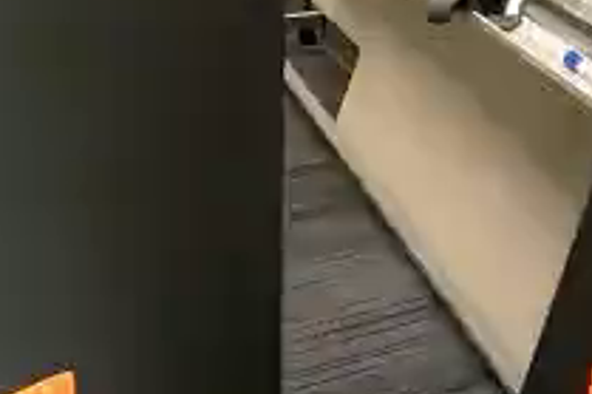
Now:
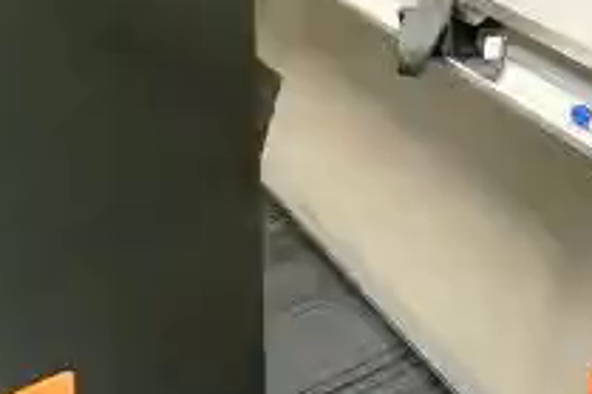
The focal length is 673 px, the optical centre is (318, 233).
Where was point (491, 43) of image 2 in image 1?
[513, 2]
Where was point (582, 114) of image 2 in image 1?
[572, 60]
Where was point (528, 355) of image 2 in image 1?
[540, 305]
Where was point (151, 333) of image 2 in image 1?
[184, 165]
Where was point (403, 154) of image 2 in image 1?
[453, 118]
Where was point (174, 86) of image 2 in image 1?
out of view
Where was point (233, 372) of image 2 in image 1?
[253, 232]
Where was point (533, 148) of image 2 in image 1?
[559, 109]
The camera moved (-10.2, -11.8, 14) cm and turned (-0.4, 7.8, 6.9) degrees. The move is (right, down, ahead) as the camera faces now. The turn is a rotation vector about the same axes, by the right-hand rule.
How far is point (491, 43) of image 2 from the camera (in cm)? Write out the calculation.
In image 1: (513, 2)
Lens distortion: small
With the camera's turn undone = (513, 2) rotated by (0.4, -7.8, -6.9) degrees = (389, -13)
Disparity in x = 389 - 491 = -102 px
Pixels from centre = 389 - 318 = 71 px
Depth = (focal length * move right - pixels from centre * move ahead) / disparity = (673 * (-10.2) - 71 * 14) / (-102) = (-6864.6 - 994) / (-102) = -7858.6 / (-102) = 77.0 cm
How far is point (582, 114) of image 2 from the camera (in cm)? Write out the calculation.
In image 1: (572, 60)
Lens distortion: small
With the camera's turn undone = (572, 60) rotated by (0.4, -7.8, -6.9) degrees = (451, 39)
Disparity in x = 451 - 582 = -131 px
Pixels from centre = 451 - 318 = 133 px
Depth = (focal length * move right - pixels from centre * move ahead) / disparity = (673 * (-10.2) - 133 * 14) / (-131) = (-6864.6 - 1862) / (-131) = -8726.6 / (-131) = 66.6 cm
